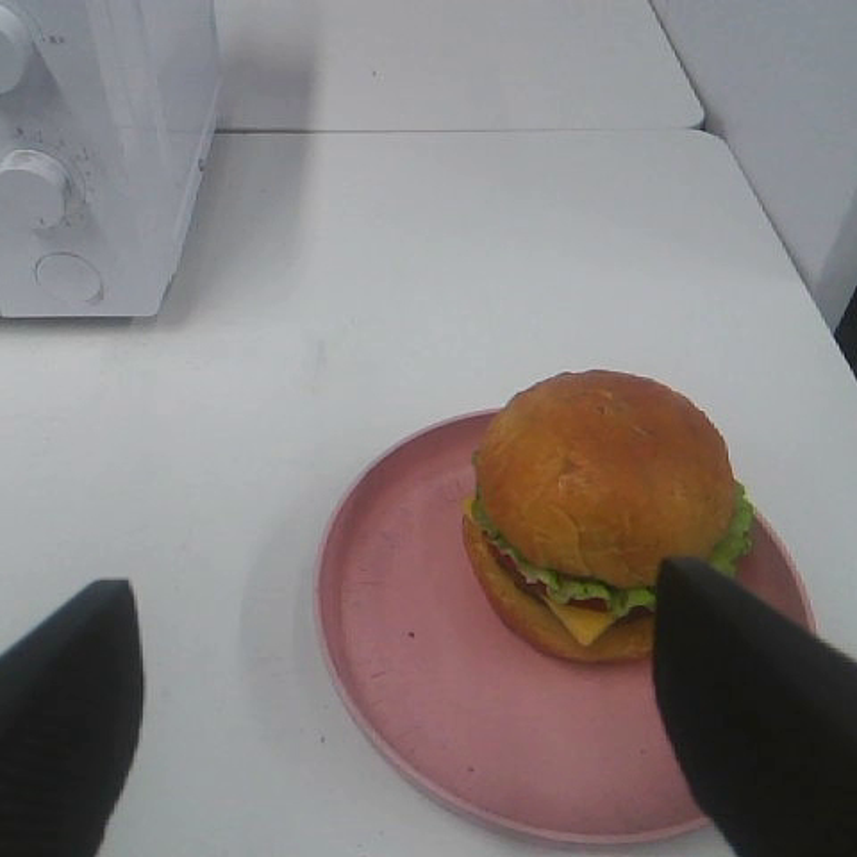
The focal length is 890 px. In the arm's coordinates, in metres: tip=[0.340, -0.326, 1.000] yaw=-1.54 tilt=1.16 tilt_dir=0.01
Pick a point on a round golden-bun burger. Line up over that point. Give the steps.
Round golden-bun burger: at (600, 509)
Going straight down, the gripper lands: below the image
Error right in the image ~ 0.089 m
Error up in the image ~ 0.151 m
Image right, in the arm's axes = (cos(yaw), sin(yaw)) = (cos(-1.54), sin(-1.54)) = (0.031, -1.000)
Image up, in the arm's axes = (-sin(yaw), cos(yaw)) = (1.000, 0.031)
Move = error right * image right + error up * image up = 0.089 * (0.031, -1.000) + 0.151 * (1.000, 0.031) = (0.154, -0.084) m
Target = tip + move = (0.340, -0.326) + (0.154, -0.084) = (0.494, -0.410) m
Distance to move = sqrt(0.154**2 + (-0.084)**2) = 0.175 m
Lined up before moving (within 0.02 m)? 0.175 >= 0.02, so no
